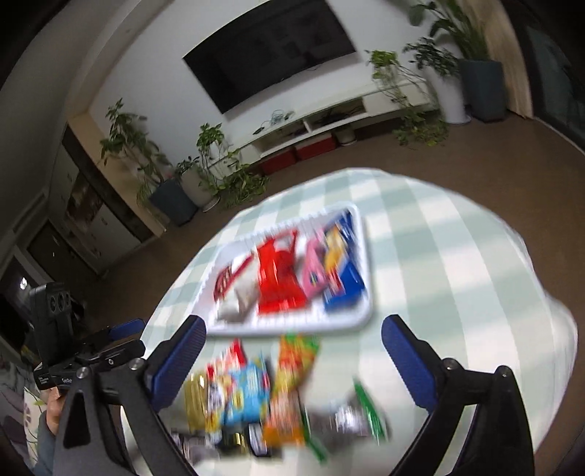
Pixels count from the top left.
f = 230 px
Query: When you look at this picture and think about how far things are from the camera, which would you say is nearer, the surface at (266, 252) or the surface at (353, 88)?
Result: the surface at (266, 252)
Query: For my depth test, please say which of the orange packet at pixel (291, 385) and the surface at (268, 64) is the farther object.
Result: the surface at (268, 64)
Query: whats closer to the camera the surface at (441, 88) or the surface at (106, 245)
Result: the surface at (441, 88)
